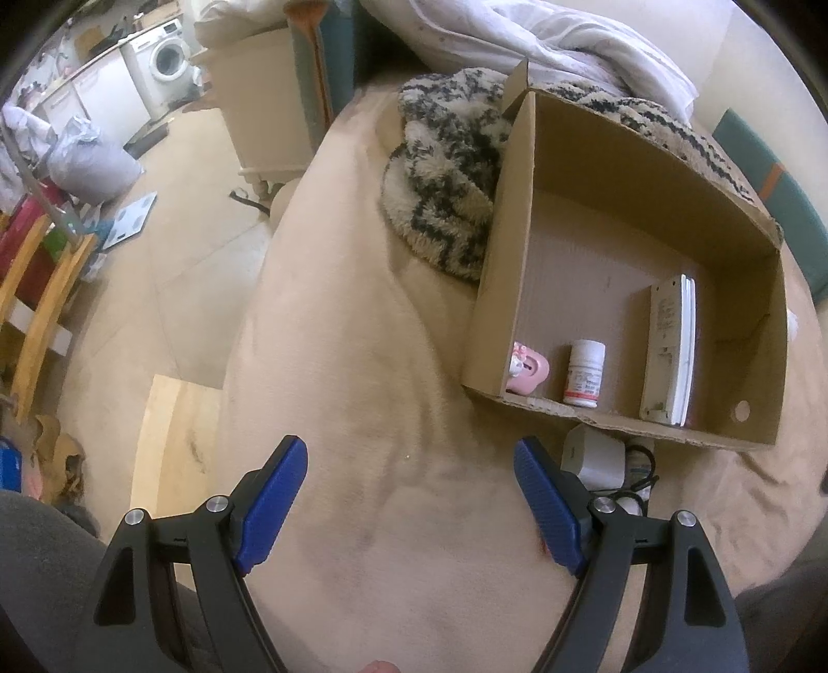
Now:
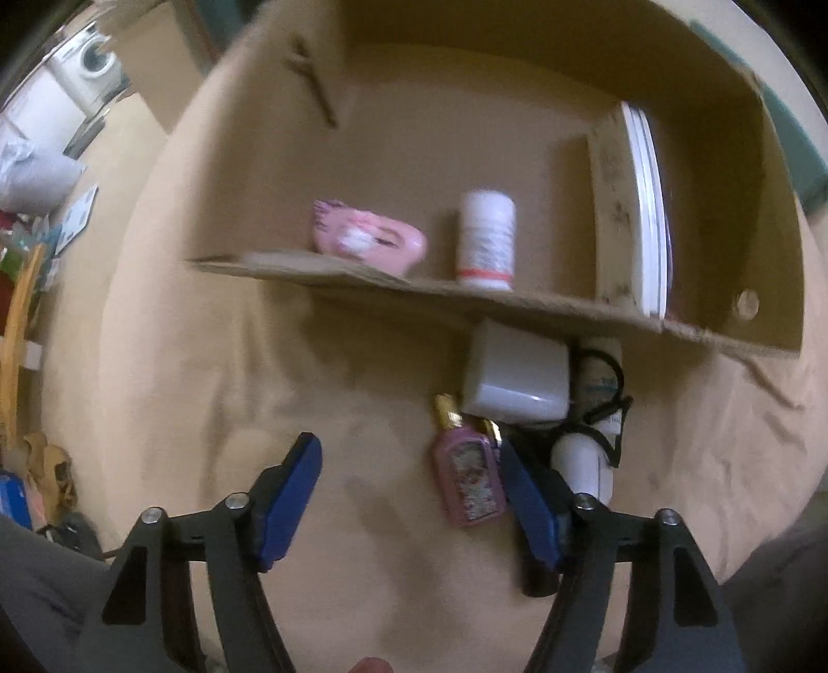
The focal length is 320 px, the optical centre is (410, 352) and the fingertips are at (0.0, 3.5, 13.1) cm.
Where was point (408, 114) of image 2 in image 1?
[543, 262]
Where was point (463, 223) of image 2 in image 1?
[576, 361]
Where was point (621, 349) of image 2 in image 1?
[653, 444]
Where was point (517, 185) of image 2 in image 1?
[605, 325]
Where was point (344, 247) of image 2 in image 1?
[510, 371]
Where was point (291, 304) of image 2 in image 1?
[459, 401]
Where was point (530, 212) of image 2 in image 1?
[611, 348]
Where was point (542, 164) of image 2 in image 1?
[622, 310]
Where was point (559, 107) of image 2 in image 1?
[637, 263]
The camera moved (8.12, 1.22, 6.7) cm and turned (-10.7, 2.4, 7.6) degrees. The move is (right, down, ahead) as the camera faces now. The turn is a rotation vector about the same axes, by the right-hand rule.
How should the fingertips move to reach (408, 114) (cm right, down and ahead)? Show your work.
Same point in image 1: (543, 262)
Lens distortion: too large to triangulate
Depth by eye: about 14.9 cm
Right of the camera: about -0.1 cm
Down from the camera: about -13.9 cm
Offset = (right, down, depth) - fingertips = (-0.1, -13.9, 14.9) - (0.0, 3.5, 13.1) = (-0.1, -17.4, 1.8) cm
Would the fingertips close on that exact spot? no
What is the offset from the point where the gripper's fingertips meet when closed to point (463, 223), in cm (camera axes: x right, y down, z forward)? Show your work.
Same point in image 1: (576, 361)
Lens distortion: too large to triangulate
Depth by eye: about 14.1 cm
Right of the camera: about 2.5 cm
Down from the camera: about -6.1 cm
Offset = (right, down, depth) - fingertips = (2.5, -6.1, 14.1) - (0.0, 3.5, 13.1) = (2.5, -9.6, 1.0) cm
Would the fingertips close on that exact spot? no
